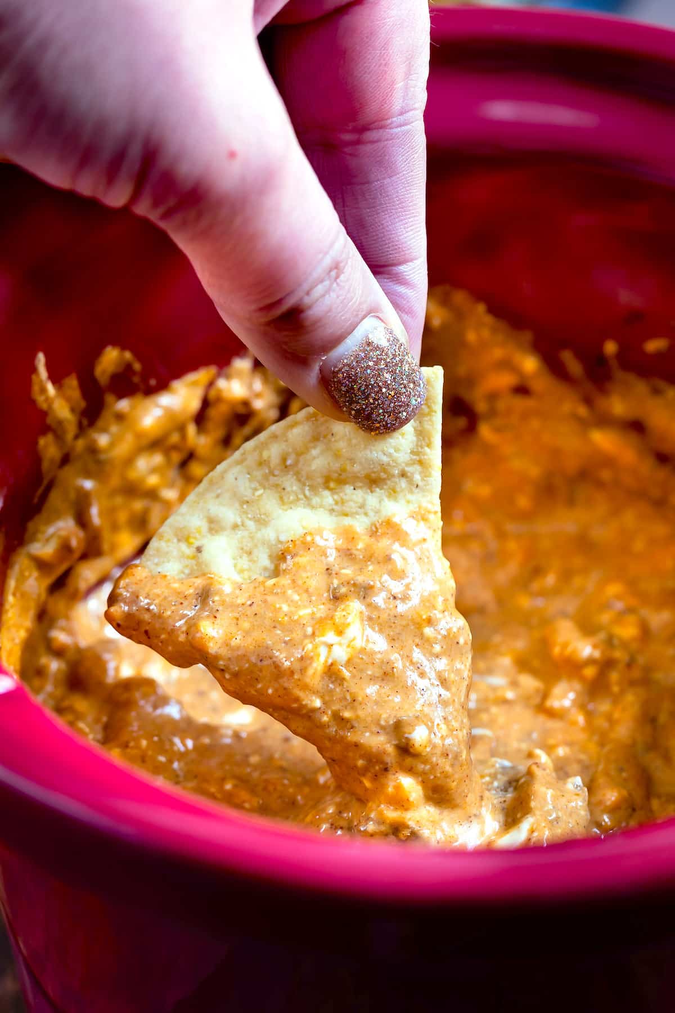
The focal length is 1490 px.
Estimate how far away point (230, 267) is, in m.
0.176
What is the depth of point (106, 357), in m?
0.234
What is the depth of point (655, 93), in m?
0.240
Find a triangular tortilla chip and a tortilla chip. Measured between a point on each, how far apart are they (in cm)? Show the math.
Triangular tortilla chip: pixel (323, 602), depth ≈ 20.0 cm
Tortilla chip: pixel (302, 491), depth ≈ 21.2 cm
Difference across the image ≈ 1.5 cm
Depth difference = 21.2 - 20.0 = 1.2 cm
Straight-line distance = √(difference across the image² + depth difference²) = √(1.5² + 1.2²) = 1.9 cm
